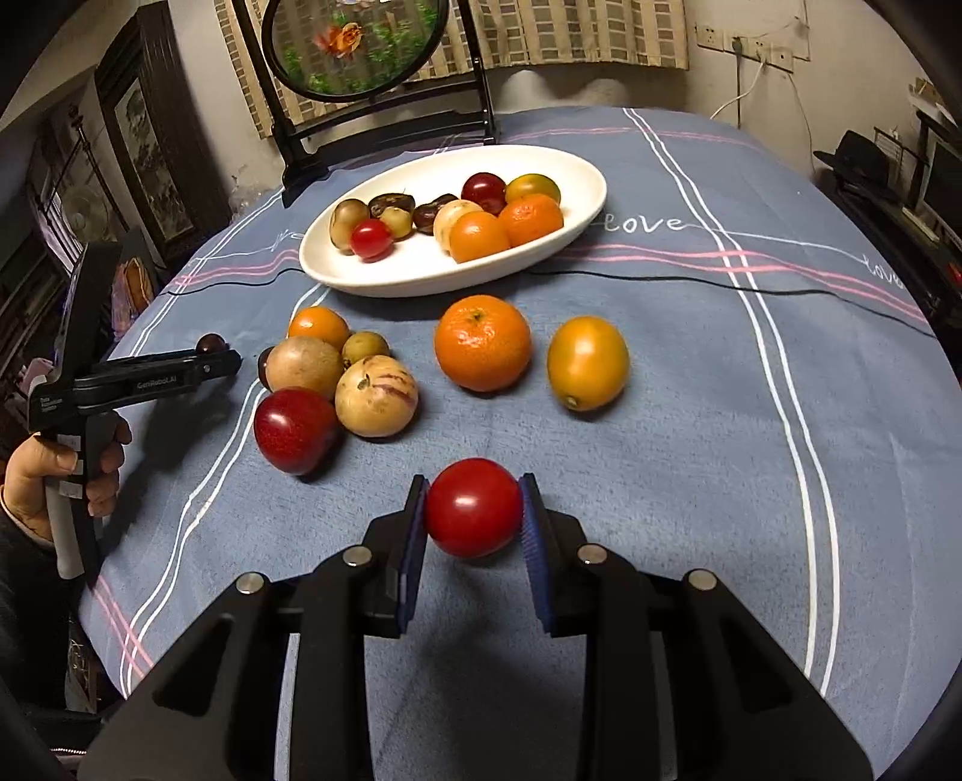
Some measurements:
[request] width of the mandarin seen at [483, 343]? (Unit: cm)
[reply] 4.5 centimeters.
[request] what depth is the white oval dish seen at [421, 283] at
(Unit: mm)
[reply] 195 millimeters.
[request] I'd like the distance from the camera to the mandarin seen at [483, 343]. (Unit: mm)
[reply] 157 millimeters.
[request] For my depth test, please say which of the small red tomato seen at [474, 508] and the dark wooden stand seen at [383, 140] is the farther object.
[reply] The dark wooden stand.
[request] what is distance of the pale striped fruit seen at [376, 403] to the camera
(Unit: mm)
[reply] 155 millimeters.
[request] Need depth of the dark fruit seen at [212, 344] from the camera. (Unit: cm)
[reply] 24.1 centimeters.
